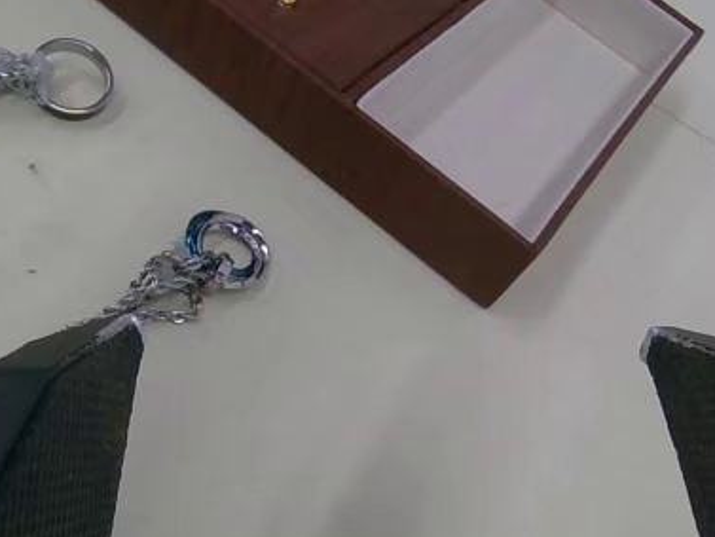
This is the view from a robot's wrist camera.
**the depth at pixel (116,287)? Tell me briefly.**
Around 173 mm.

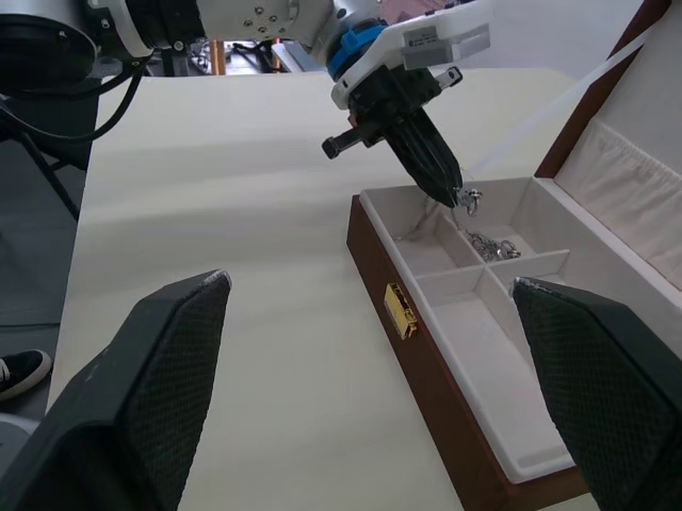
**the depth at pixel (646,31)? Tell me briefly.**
Around 293 mm.

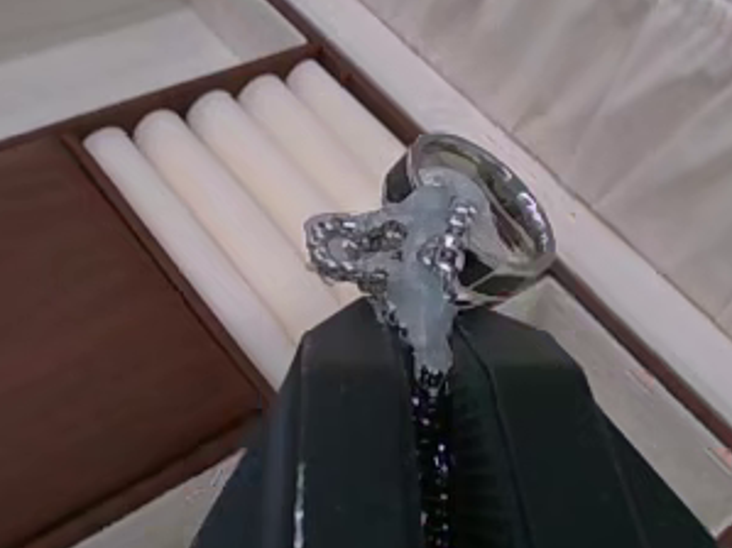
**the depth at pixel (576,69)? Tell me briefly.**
Around 228 mm.

